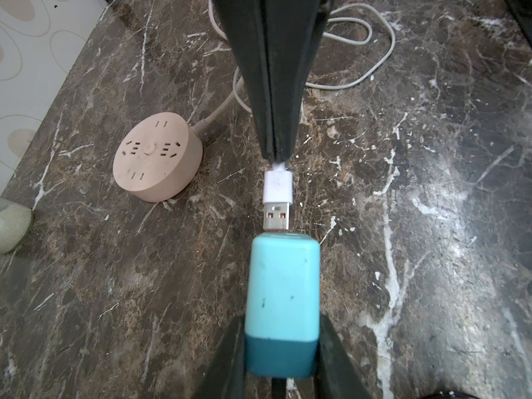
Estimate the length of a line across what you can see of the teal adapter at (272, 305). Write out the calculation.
Actual span ≈ 2.6 cm
Edge pixels: (247, 305), (319, 305)
Span in pixels = 319 - 247 = 72 px
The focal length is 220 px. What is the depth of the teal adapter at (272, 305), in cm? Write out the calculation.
Distance from the camera = focal length * actual span / span in pixels = 220 * 2.6 / 72 = 7.9 cm
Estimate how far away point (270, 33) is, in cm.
7.7
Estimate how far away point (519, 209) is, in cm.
16.8
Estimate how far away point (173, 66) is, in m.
0.364
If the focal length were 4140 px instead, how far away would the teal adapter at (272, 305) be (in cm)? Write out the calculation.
Distance from the camera = focal length * actual span / span in pixels = 4140 * 2.6 / 72 = 149.5 cm
